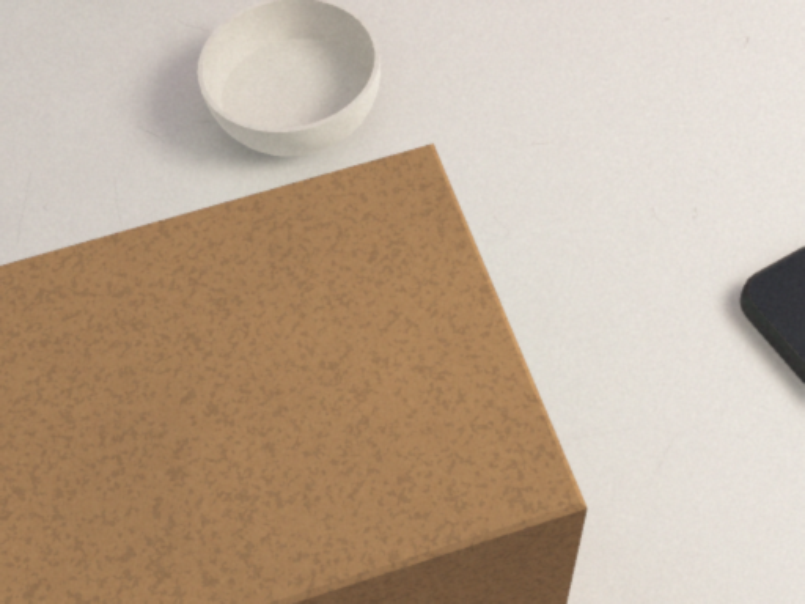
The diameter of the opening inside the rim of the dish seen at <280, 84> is 6.3 cm.
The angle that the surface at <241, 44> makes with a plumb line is 17 degrees.
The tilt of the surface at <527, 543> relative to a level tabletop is 90 degrees.
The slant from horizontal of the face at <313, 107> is 0 degrees.
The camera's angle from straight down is 32 degrees.
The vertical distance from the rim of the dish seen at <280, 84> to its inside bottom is 1.7 cm.
